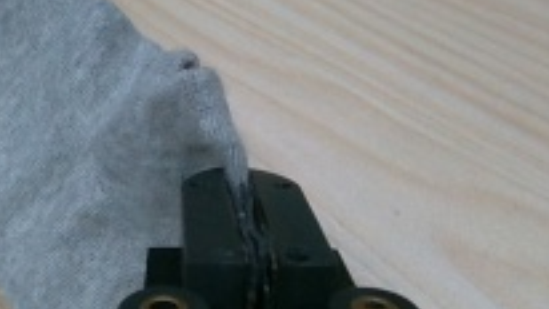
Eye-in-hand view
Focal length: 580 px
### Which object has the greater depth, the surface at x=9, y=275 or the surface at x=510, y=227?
surface at x=510, y=227

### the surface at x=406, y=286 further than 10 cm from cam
Yes

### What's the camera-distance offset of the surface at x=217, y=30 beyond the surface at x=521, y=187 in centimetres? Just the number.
2.8

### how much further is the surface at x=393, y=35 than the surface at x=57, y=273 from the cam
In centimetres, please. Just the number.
7.4

